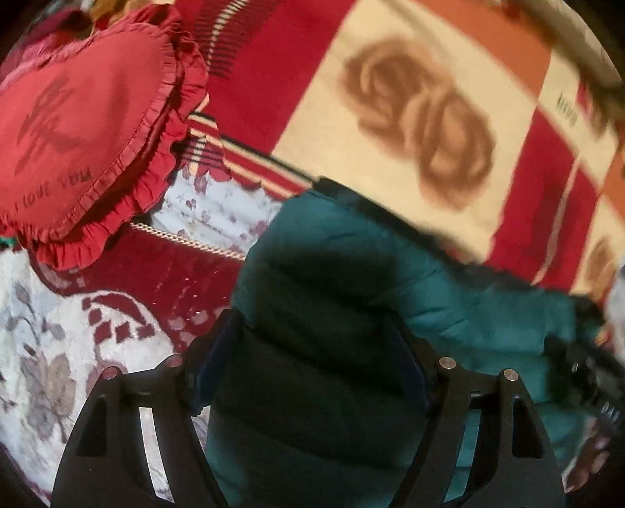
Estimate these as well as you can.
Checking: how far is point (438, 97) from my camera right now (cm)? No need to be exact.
19
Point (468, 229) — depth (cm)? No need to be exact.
23
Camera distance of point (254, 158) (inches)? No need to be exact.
9
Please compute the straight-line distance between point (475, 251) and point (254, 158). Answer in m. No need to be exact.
0.27
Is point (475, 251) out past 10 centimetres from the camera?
yes
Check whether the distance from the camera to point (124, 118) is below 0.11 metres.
no
